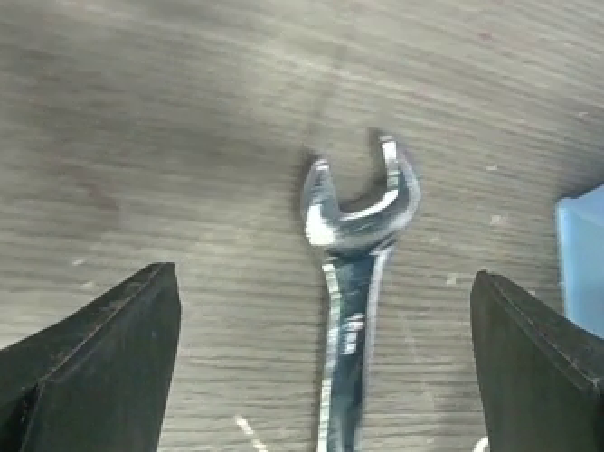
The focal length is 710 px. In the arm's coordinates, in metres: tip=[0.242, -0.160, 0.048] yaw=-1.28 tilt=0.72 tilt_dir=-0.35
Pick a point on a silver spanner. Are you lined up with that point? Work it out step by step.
Silver spanner: pixel (355, 243)
Spot straight below the gripper: (260, 229)
Gap right in the image ≈ 0.027 m
Gap up in the image ≈ -0.008 m
Image right, in the arm's axes = (cos(yaw), sin(yaw)) = (cos(-1.28), sin(-1.28)) = (0.287, -0.958)
Image up, in the arm's axes = (-sin(yaw), cos(yaw)) = (0.958, 0.287)
Move = gap right × image right + gap up × image up = 0.027 × (0.287, -0.958) + (-0.008) × (0.958, 0.287) = (0.000, -0.028) m
New position = tip + move = (0.242, -0.160) + (0.000, -0.028) = (0.242, -0.188) m
Distance to move = √(0.000² + (-0.028)²) = 0.028 m
Lined up (within 0.02 m)? 0.028 ≥ 0.02, so no
